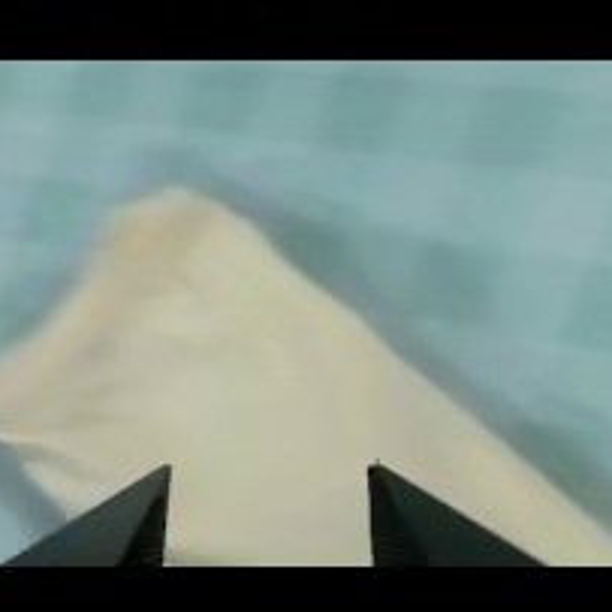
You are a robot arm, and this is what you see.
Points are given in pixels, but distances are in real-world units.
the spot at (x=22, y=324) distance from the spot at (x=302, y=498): 187mm
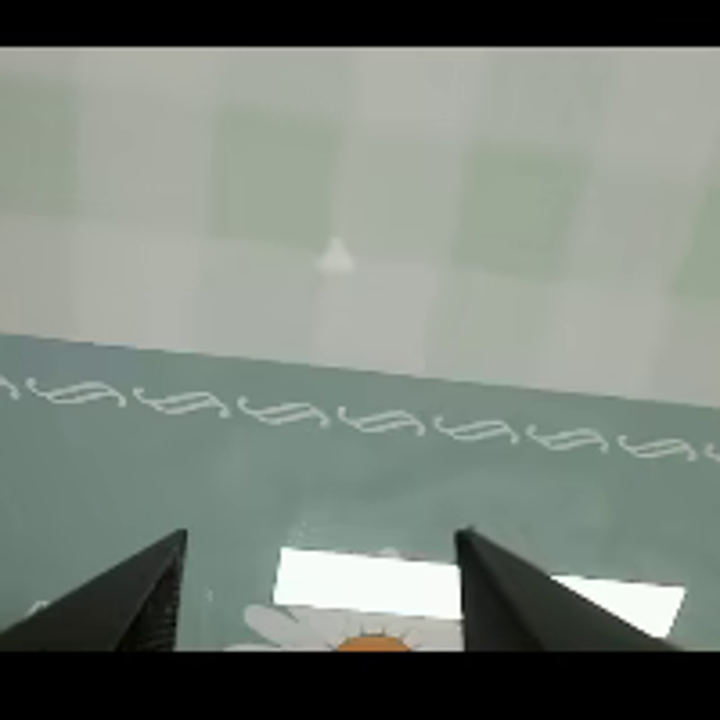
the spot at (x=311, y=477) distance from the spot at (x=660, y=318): 142mm
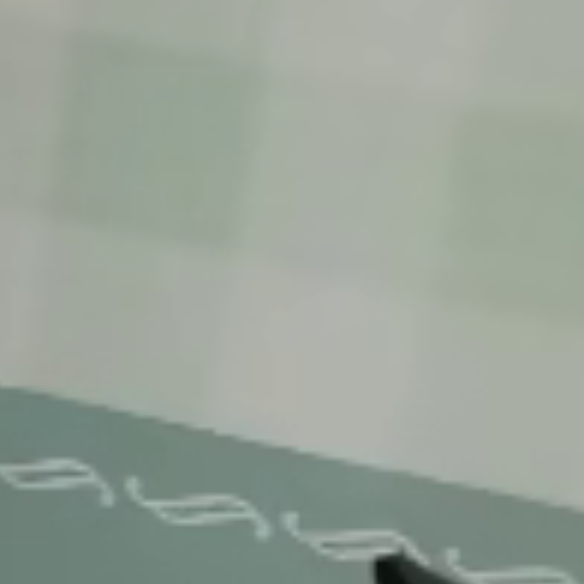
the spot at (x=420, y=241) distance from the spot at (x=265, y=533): 76mm
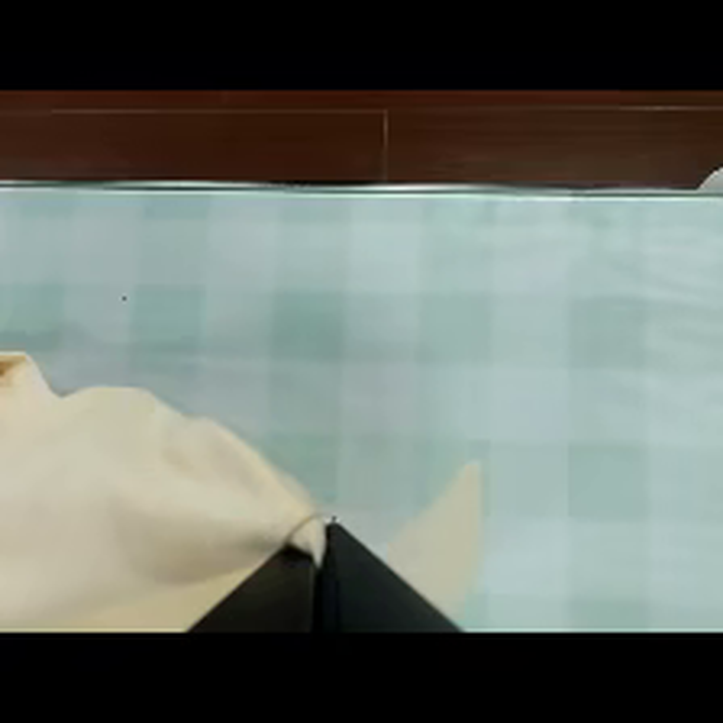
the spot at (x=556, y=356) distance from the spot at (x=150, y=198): 243mm
